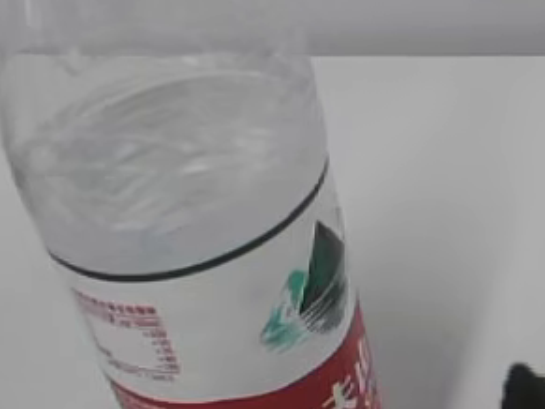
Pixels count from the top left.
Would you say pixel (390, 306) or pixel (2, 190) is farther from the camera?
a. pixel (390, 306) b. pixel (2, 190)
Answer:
b
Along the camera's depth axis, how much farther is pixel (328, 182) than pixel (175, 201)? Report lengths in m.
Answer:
0.027 m
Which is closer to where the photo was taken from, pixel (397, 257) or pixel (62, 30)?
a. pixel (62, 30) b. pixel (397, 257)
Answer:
a
